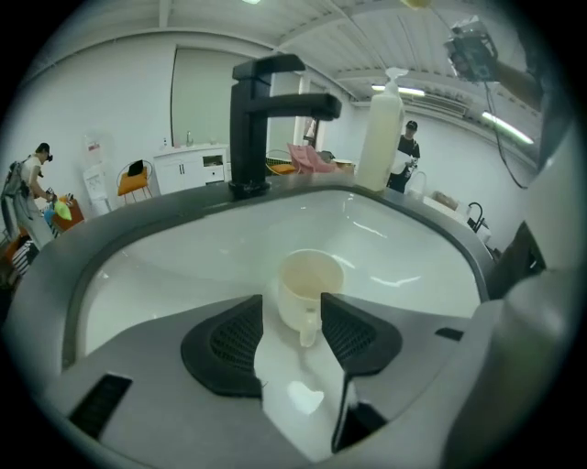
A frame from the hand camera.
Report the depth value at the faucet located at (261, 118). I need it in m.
0.163 m.
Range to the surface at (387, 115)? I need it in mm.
205 mm.
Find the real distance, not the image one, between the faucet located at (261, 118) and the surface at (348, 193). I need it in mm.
242 mm.
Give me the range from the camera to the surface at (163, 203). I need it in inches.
6.3 in.
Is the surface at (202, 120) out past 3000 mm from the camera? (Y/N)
N.
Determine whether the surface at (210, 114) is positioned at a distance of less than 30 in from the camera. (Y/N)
N.
